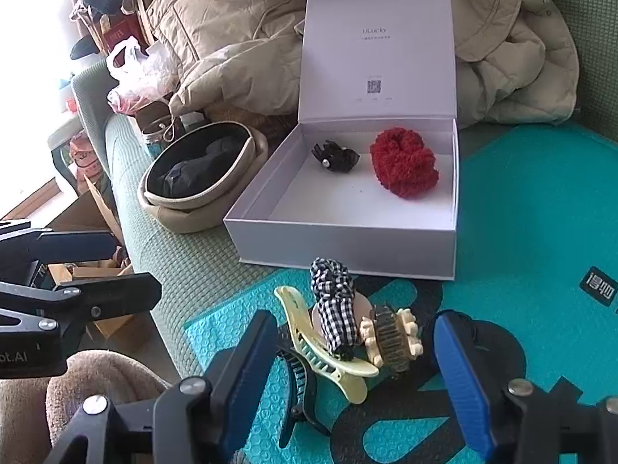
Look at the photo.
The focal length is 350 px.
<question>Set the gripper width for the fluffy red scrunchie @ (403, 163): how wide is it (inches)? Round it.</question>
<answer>3 in</answer>
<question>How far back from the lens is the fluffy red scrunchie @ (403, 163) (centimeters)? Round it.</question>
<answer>38 cm</answer>
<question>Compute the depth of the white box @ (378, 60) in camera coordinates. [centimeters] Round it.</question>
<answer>45 cm</answer>
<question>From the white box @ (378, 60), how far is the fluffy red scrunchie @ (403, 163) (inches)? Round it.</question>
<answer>7 in</answer>
